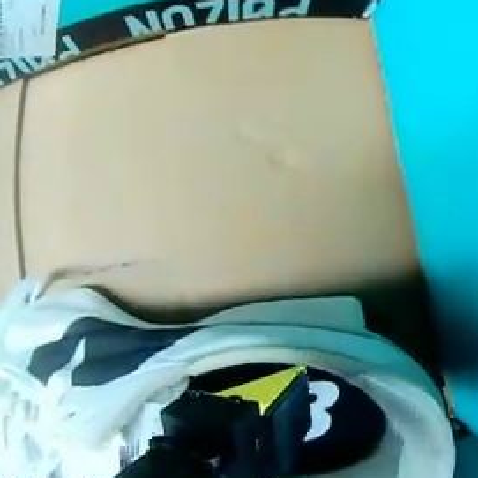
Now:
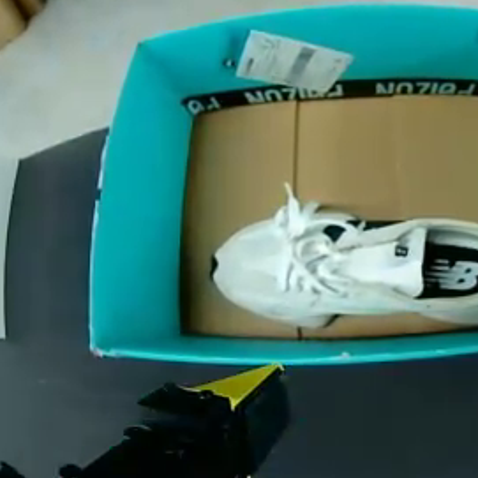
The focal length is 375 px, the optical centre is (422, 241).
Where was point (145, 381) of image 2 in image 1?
out of view
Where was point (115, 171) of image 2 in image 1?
out of view
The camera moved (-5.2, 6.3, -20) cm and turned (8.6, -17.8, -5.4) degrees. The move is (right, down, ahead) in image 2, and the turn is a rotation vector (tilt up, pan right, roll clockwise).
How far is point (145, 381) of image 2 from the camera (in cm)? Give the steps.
Match in image 1: out of view, so can't triangulate
Estimated depth ≈ 32.5 cm
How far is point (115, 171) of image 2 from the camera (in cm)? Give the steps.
Match in image 1: out of view, so can't triangulate
Estimated depth ≈ 23.3 cm
